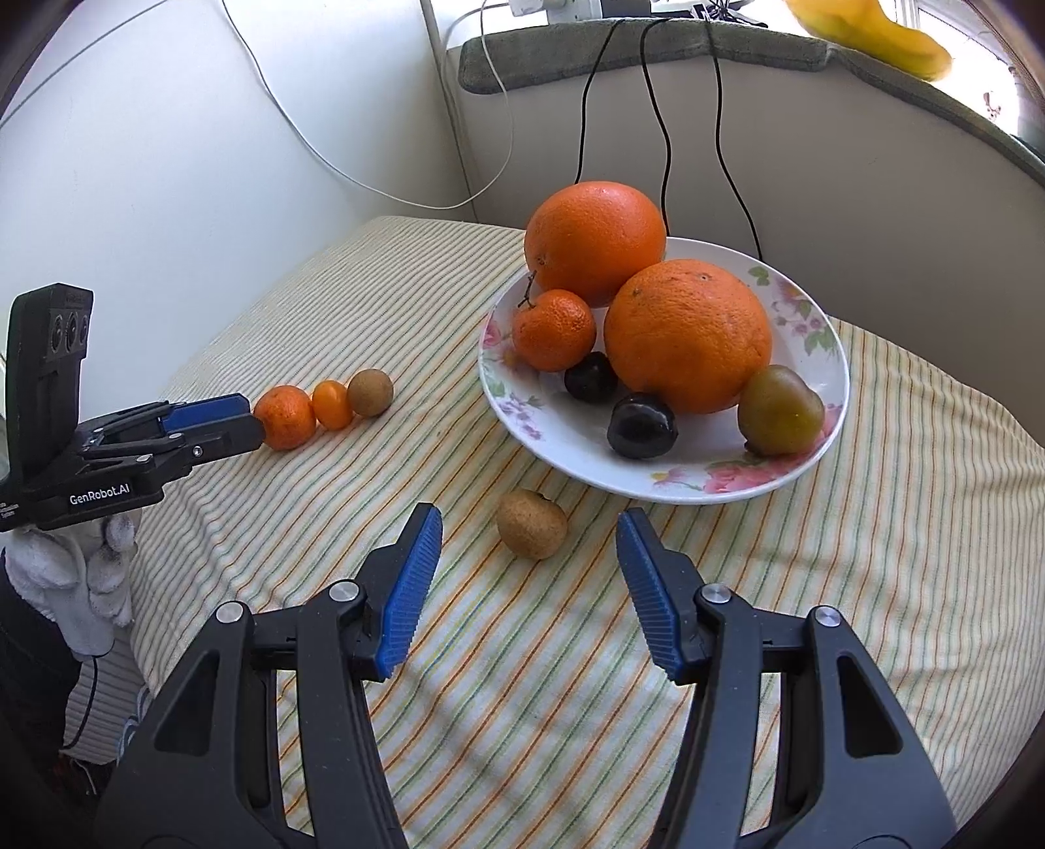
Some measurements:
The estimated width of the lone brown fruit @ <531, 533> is 2.7 cm.
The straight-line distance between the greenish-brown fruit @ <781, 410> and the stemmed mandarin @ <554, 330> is 9.4 cm.
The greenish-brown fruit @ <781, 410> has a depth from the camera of 11.9 cm.
